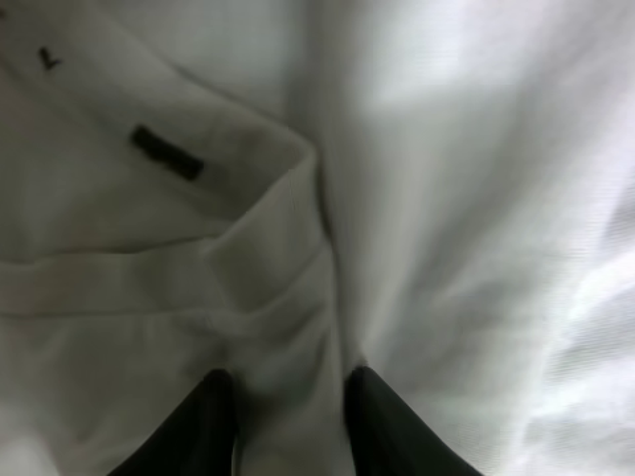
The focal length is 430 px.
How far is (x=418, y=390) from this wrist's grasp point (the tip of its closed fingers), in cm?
2.9

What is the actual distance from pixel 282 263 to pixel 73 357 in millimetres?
56

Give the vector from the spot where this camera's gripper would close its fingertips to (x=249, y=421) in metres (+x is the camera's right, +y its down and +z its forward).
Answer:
(-0.009, 0.008, 0.002)

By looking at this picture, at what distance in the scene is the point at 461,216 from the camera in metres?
0.09

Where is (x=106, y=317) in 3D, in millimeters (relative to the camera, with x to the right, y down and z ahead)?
(-48, 18, 95)

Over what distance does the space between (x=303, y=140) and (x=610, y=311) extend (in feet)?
0.24

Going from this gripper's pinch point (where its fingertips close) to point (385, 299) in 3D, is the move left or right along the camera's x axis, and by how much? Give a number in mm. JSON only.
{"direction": "right", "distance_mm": 21}

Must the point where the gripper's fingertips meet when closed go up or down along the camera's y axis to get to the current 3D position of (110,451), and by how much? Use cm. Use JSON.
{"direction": "down", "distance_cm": 2.0}

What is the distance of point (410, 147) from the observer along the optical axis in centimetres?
8.5

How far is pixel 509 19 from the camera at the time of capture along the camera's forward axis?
0.08m

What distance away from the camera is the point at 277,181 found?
0.283 ft

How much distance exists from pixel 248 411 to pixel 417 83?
0.08 meters

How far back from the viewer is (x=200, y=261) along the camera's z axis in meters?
0.09

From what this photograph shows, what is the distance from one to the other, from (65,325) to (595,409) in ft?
0.40

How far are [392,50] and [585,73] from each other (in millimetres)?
35

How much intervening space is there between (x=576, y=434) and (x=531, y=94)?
0.249 ft

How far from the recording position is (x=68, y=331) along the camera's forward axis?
0.314ft

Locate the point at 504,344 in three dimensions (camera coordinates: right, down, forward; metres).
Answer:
(0.039, 0.022, 0.093)

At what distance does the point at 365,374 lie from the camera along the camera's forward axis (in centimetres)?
9.0

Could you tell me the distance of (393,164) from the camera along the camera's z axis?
8.5cm

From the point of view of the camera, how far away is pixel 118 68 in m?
0.08

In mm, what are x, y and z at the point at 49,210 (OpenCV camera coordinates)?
(-58, -6, 90)
